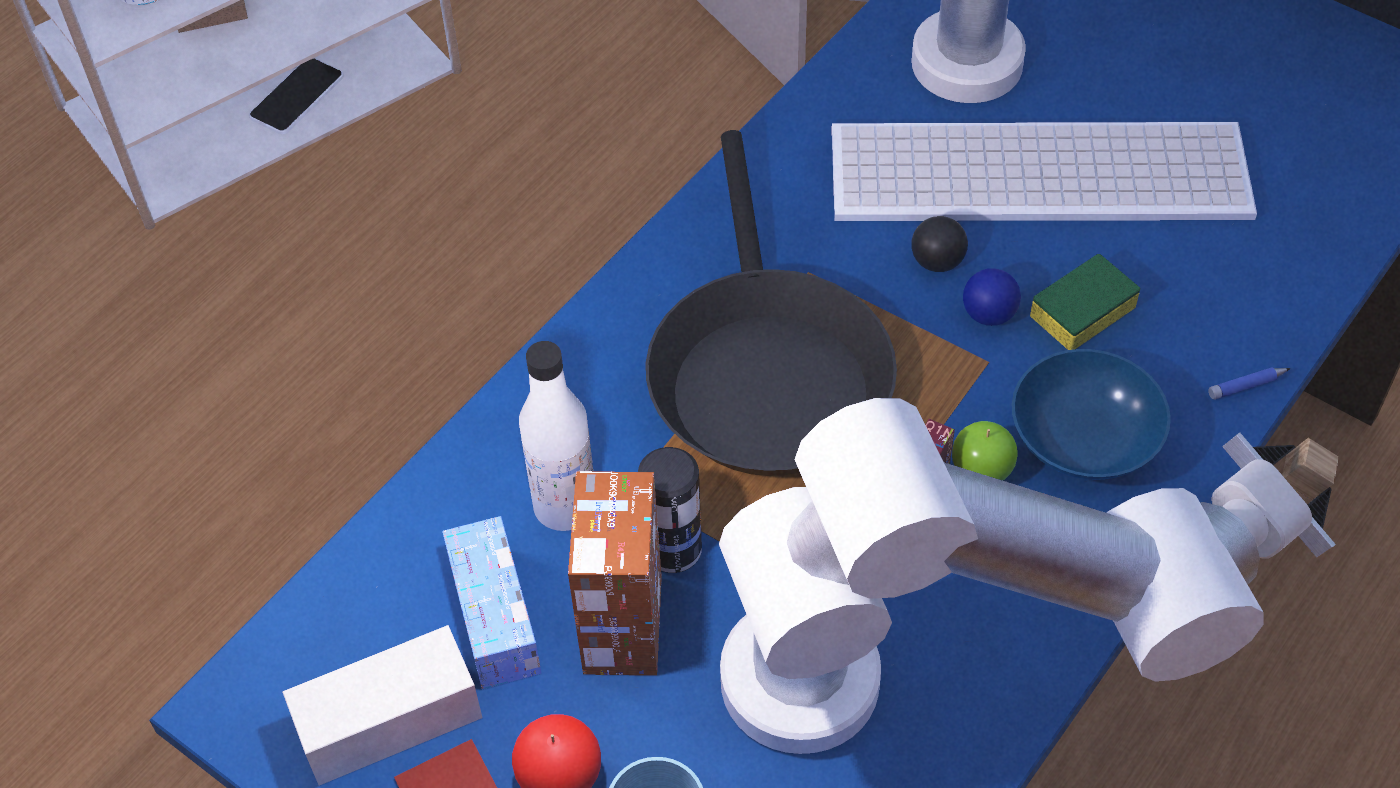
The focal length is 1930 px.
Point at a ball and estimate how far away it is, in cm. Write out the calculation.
Location: (991, 297)
Edges: (971, 317), (1011, 277)
Span in pixels = sqrt((1011 - 971)^2 + (317 - 277)^2) = 57 px
Real span: about 5.5 cm
Distance from the camera = focal length * real span / span in pixels = 1930 * 5.5 / 57 = 186.2 cm
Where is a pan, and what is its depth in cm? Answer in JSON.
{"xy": [763, 353], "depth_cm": 190.7}
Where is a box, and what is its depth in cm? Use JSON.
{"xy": [616, 572], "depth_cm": 156.6}
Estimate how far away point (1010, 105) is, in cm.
210.4
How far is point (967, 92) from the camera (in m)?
2.090
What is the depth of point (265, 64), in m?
2.850
